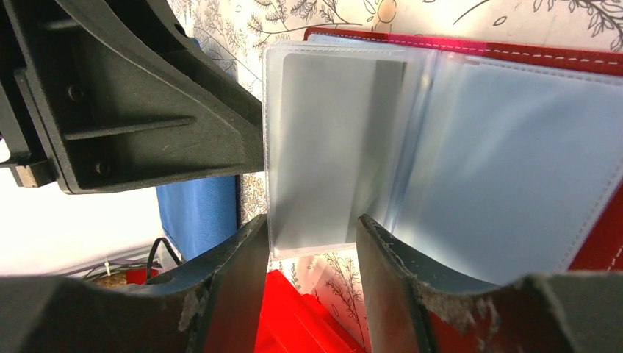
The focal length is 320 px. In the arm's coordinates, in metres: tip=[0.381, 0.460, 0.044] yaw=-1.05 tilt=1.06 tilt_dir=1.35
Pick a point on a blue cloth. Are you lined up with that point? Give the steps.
Blue cloth: at (195, 201)
Spot straight below the gripper: (312, 219)
Error right in the picture ≈ -0.196 m
Error up in the picture ≈ -0.042 m, ignoring height (the point only appears above the landing spot because of the viewpoint)
Picture right, in the arm's axes = (cos(yaw), sin(yaw)) = (cos(-1.05), sin(-1.05)) = (0.498, -0.867)
Picture up, in the arm's axes = (-sin(yaw), cos(yaw)) = (0.867, 0.498)
Move = error right · picture right + error up · picture up = -0.196 · (0.498, -0.867) + (-0.042) · (0.867, 0.498) = (-0.134, 0.149) m
New position = tip + move = (0.381, 0.460) + (-0.134, 0.149) = (0.247, 0.609) m
Distance to move = √((-0.134)² + 0.149²) = 0.200 m
Lined up (within 0.02 m)? 0.200 ≥ 0.02, so no
